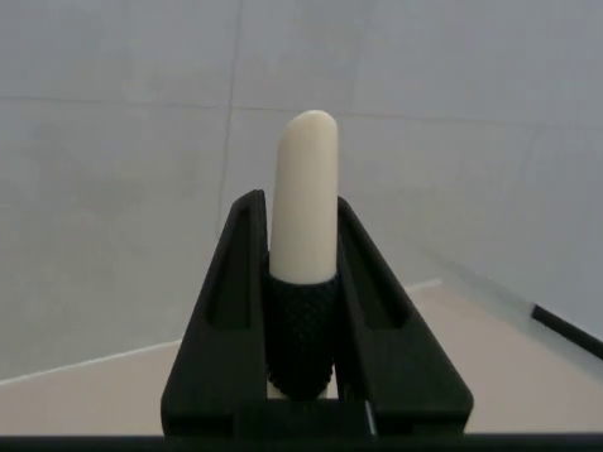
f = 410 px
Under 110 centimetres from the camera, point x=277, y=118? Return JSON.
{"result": true}
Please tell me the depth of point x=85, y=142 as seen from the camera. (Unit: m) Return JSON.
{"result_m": 0.462}
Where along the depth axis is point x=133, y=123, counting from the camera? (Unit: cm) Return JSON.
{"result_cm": 48.7}
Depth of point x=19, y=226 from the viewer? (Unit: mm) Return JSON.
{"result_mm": 455}
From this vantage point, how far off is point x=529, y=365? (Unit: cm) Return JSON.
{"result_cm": 79.3}
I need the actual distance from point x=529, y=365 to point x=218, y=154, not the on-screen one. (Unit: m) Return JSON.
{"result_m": 0.686}
